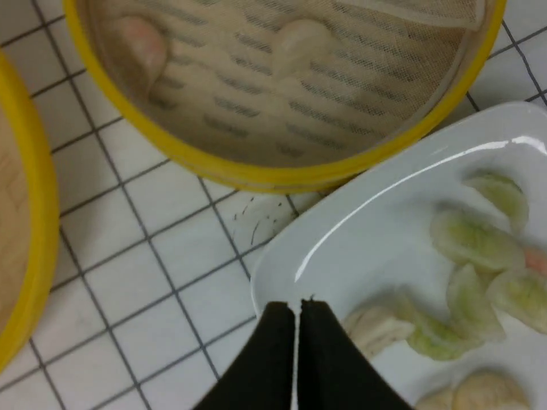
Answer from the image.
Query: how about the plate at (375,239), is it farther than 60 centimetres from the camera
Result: no
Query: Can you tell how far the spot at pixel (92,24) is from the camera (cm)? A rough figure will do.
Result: Depth: 30 centimetres.
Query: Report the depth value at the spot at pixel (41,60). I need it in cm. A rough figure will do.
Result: Estimated at 35 centimetres.
